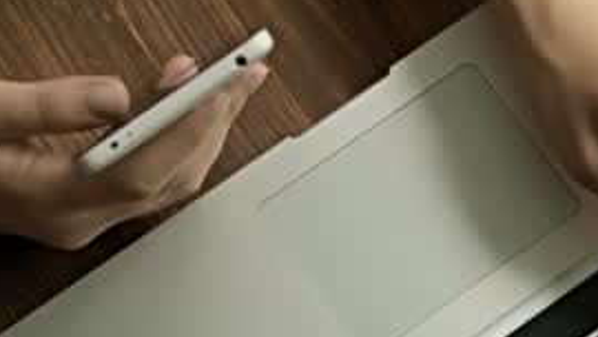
**How long would the laptop trackpad be if I held it up to a ruler? In centimetres, please. Use a full sentence.**
Lengthwise, the laptop trackpad comes in at around 10.5 cm.

**distance camera the laptop trackpad
In centimetres, please. Use a full sentence.**
The camera is separated from the laptop trackpad by 94.0 cm.

**Tell me the distance between the laptop trackpad @ (419, 209) and the white smartphone @ (176, 105). In centimetres, please. Use a full sentence.**
As the crow flies, the laptop trackpad @ (419, 209) to the white smartphone @ (176, 105) is 13.3 cm.

